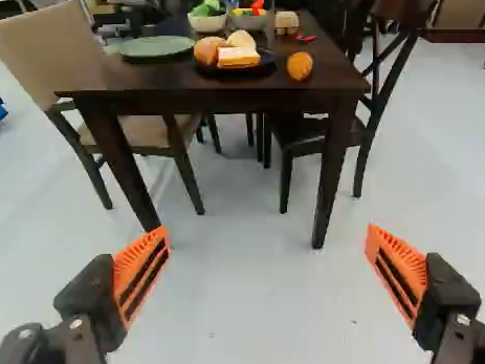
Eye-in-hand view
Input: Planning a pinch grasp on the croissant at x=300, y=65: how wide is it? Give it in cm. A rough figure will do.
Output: Just about 7cm.
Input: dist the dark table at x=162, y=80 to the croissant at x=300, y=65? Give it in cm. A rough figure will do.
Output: Roughly 36cm in a straight line.
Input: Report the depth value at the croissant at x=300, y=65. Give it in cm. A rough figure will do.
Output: Estimated at 65cm.
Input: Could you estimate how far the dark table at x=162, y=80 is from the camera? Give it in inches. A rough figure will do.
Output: 26in from the camera.
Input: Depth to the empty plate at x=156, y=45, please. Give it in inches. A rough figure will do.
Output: The camera is 34in from the empty plate at x=156, y=45.
